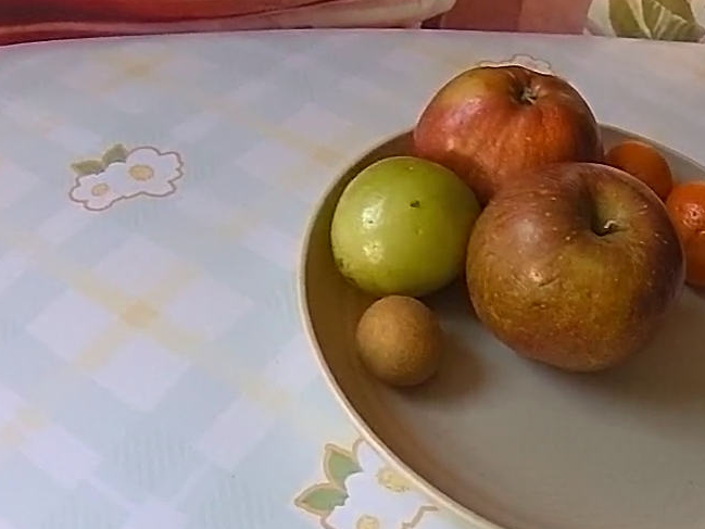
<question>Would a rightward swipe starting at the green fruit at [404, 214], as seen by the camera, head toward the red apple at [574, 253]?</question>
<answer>yes</answer>
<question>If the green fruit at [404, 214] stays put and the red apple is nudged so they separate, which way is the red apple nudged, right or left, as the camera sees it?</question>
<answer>right</answer>
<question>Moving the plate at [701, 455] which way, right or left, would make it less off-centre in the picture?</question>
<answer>left</answer>
